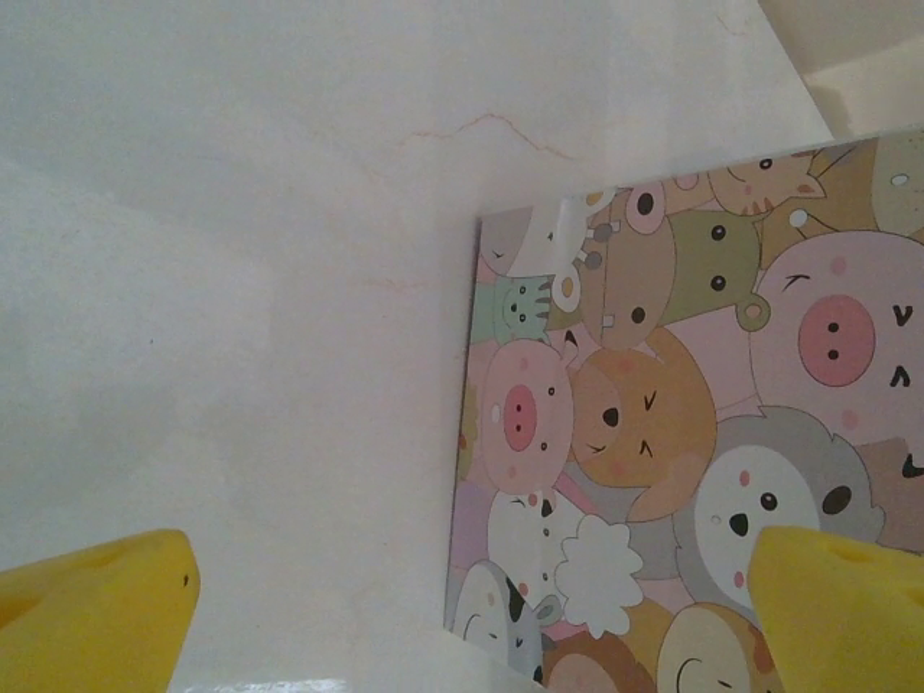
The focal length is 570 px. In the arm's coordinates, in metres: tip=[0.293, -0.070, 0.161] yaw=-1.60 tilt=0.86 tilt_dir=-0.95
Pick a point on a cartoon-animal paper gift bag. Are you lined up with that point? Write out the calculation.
Cartoon-animal paper gift bag: at (695, 374)
Spot straight below the gripper: (198, 456)
Offset right in the picture ≈ 0.119 m
Offset up in the picture ≈ 0.026 m
Picture right, in the arm's axes = (cos(yaw), sin(yaw)) = (cos(-1.60), sin(-1.60)) = (-0.029, -1.000)
Picture up, in the arm's axes = (-sin(yaw), cos(yaw)) = (1.000, -0.029)
Move = offset right × picture right + offset up × picture up = 0.119 × (-0.029, -1.000) + 0.026 × (1.000, -0.029) = (0.023, -0.120) m
New position = tip + move = (0.293, -0.070) + (0.023, -0.120) = (0.316, -0.190) m
Length of the move = √(0.023² + (-0.120)²) = 0.122 m
Lined up (within 0.02 m)? 0.122 ≥ 0.02, so no
